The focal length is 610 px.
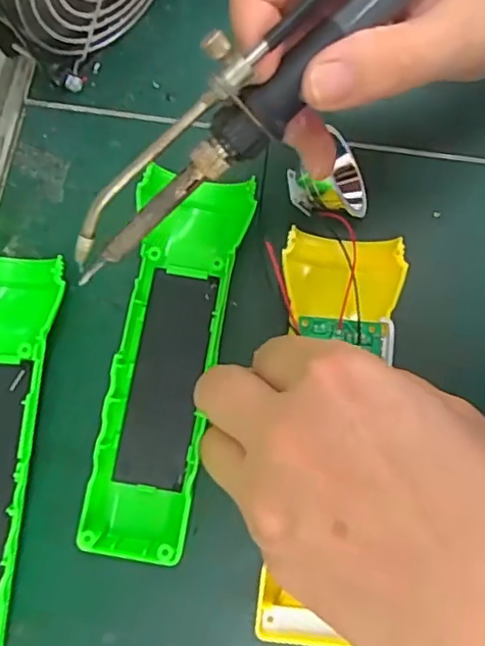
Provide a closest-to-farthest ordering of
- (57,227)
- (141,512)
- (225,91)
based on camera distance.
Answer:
(225,91), (141,512), (57,227)

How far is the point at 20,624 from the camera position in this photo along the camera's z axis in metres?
0.272

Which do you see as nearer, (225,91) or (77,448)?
(225,91)

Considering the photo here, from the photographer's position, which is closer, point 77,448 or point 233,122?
point 233,122

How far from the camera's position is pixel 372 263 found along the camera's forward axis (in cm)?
27.4

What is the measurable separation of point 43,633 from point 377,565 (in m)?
0.169

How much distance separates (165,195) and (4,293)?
12.4 cm

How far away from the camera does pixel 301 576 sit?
0.179 m

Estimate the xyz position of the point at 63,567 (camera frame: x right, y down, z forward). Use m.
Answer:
(-0.073, 0.099, 0.277)

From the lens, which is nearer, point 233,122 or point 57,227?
point 233,122

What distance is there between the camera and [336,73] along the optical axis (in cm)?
17.4

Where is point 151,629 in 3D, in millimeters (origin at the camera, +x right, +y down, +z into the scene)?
(-36, 122, 273)

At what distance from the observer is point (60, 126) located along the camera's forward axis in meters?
0.304

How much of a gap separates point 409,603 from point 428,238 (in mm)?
173

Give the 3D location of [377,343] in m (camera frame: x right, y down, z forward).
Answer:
(0.057, 0.007, 0.254)

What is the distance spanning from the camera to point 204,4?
1.018 feet

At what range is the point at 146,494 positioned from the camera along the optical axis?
271 millimetres

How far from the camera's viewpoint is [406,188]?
11.32 inches

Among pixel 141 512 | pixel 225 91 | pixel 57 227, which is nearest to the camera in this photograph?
pixel 225 91

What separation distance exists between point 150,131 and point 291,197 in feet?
0.274

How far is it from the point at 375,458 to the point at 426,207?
0.161 metres

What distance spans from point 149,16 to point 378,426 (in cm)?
25.2

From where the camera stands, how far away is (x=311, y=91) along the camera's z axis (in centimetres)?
17.6
